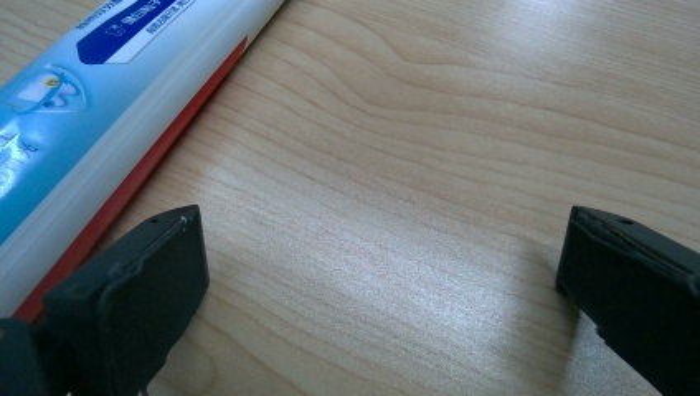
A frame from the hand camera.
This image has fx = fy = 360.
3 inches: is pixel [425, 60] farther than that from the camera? yep
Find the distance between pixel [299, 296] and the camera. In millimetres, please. The camera is 96 millimetres from pixel [299, 296].
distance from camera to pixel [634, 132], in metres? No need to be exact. I'd say 0.12 metres.
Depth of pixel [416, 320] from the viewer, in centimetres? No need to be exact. Estimated at 9 centimetres.
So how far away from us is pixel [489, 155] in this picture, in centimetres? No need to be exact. Pixel [489, 155] sits about 11 centimetres away.
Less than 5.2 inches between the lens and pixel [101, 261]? yep
